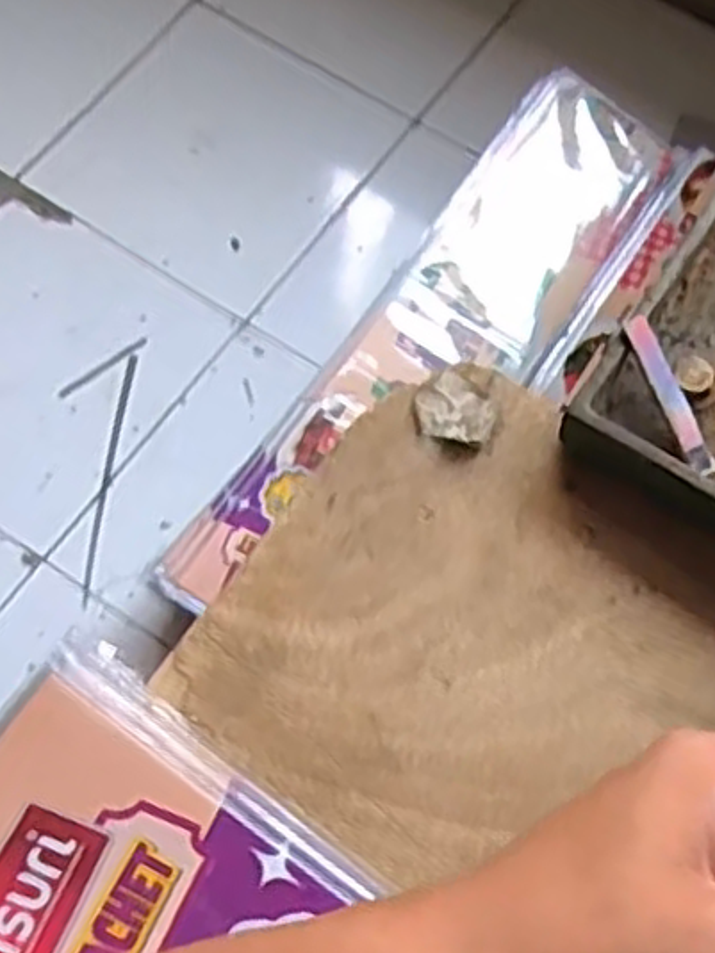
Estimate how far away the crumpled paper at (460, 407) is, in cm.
37.3
